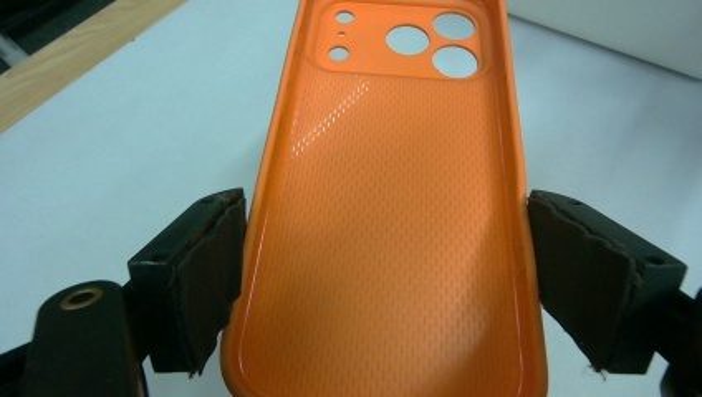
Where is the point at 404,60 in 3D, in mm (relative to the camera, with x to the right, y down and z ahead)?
(18, -46, 120)

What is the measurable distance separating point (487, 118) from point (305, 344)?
0.258ft

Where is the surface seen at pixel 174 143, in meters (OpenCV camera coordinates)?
(-0.113, -0.036, 0.230)

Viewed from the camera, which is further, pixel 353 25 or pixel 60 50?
pixel 60 50

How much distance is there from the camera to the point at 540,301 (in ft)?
0.274

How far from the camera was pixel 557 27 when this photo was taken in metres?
0.246

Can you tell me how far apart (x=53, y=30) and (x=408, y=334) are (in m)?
1.785

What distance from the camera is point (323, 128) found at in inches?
4.14

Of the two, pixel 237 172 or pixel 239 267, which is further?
pixel 237 172

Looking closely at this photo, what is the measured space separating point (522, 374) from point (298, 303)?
52mm

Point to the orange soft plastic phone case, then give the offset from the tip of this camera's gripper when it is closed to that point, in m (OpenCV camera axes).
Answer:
(389, 224), offset (0.000, -0.001, -0.020)

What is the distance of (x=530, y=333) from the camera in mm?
79

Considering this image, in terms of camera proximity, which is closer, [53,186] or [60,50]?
[53,186]

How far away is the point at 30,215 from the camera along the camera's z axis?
0.213 metres

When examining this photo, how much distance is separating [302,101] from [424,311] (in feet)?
0.227

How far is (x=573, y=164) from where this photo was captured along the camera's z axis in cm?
20.2

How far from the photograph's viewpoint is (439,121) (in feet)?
0.346

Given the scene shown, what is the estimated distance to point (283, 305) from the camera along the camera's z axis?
8.5cm
